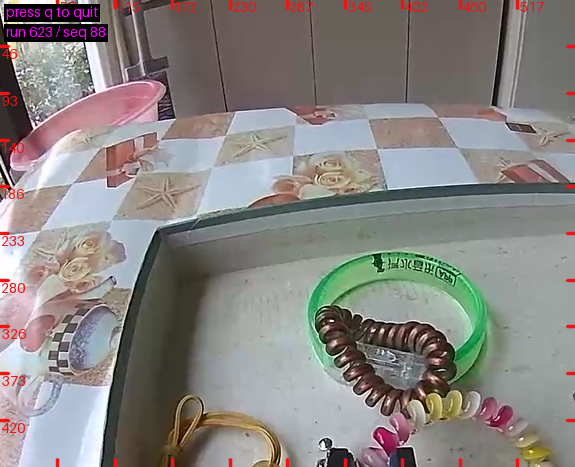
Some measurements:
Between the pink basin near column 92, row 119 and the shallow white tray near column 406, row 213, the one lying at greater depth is the pink basin.
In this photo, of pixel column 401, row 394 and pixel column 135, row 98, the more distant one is pixel column 135, row 98.
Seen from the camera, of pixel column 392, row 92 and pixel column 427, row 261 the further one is pixel column 392, row 92.
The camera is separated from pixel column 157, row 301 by 20.2 cm.
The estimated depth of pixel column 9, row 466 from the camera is 15.7 cm.
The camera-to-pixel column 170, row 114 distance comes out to 132.7 cm.
